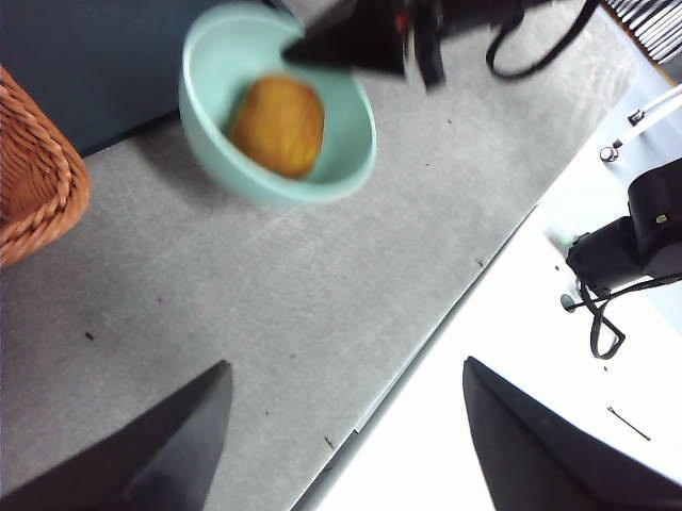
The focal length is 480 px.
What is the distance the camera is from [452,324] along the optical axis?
40.4 centimetres

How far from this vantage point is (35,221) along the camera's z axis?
8.88 inches

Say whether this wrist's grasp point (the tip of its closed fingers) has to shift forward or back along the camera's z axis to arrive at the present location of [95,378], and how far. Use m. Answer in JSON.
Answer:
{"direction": "forward", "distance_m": 0.144}

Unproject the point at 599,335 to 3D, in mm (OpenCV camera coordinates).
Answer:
(247, 79, 480)

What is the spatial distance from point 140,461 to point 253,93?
278mm

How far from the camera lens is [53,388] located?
25.6 cm

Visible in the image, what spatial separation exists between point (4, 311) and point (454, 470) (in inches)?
11.89

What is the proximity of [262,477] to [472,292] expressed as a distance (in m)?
0.235

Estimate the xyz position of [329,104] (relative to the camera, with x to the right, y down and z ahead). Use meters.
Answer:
(-0.014, -0.109, 0.348)

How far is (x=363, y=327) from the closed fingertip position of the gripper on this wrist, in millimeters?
239

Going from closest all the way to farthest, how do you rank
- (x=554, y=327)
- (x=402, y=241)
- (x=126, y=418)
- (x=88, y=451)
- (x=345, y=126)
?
1. (x=88, y=451)
2. (x=126, y=418)
3. (x=345, y=126)
4. (x=402, y=241)
5. (x=554, y=327)

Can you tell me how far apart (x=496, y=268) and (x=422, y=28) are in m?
0.237

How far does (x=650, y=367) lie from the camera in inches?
19.74

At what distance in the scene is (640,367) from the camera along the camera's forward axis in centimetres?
49.4

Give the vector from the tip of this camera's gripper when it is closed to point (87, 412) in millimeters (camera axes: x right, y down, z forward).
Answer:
(-140, 54, 136)

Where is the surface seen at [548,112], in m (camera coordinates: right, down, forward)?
(0.250, -0.181, 0.611)

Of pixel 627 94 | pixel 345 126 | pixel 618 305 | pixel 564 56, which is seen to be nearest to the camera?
pixel 345 126

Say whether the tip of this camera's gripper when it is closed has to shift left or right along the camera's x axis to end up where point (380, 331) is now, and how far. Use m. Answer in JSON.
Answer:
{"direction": "right", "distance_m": 0.023}

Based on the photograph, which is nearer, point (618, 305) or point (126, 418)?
point (126, 418)

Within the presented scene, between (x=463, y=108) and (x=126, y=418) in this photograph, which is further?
(x=463, y=108)

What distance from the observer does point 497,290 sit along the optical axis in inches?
17.41

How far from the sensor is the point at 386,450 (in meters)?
0.331

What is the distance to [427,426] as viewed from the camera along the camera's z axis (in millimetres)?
354

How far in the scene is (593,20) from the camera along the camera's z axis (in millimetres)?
794

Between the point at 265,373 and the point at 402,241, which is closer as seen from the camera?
the point at 265,373

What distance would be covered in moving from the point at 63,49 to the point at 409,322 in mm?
314

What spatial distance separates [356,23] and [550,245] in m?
0.314
